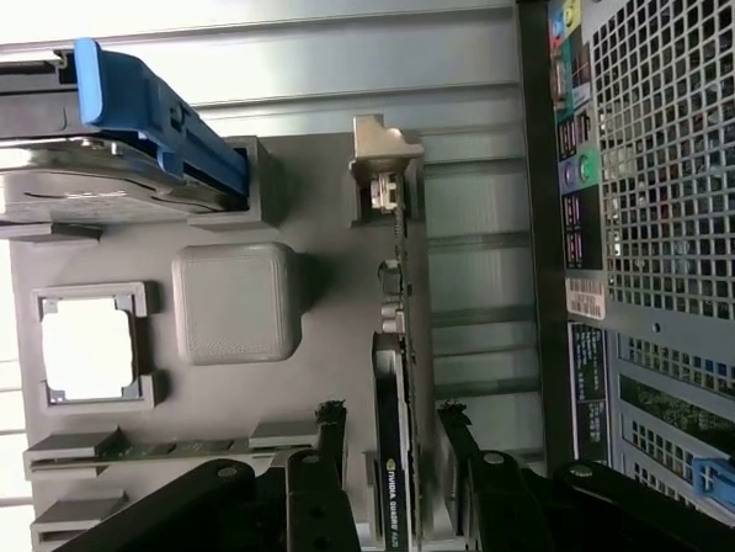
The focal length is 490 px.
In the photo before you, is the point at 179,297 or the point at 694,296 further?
the point at 694,296

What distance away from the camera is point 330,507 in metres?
0.084

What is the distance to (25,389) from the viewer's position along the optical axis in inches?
10.04

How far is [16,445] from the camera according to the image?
262 mm

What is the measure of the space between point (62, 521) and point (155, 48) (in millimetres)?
247

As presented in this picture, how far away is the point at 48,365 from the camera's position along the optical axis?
239 mm

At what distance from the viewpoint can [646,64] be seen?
0.557ft

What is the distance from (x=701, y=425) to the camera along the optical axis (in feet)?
0.551

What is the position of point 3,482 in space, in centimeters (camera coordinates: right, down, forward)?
(-20.1, 11.4, 26.2)

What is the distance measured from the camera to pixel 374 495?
8.61 inches

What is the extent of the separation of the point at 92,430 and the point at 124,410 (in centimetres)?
2.6

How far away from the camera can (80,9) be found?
256 mm

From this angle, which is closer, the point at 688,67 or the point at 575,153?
the point at 688,67

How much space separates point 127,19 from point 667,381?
0.310 metres

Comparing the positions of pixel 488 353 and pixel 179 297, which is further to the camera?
pixel 488 353

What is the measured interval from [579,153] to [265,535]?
0.202 m

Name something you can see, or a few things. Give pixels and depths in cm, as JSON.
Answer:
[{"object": "chip", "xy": [89, 354], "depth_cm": 24.0}]

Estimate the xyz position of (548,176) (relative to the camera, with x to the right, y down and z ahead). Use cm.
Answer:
(9.0, -4.9, 24.2)
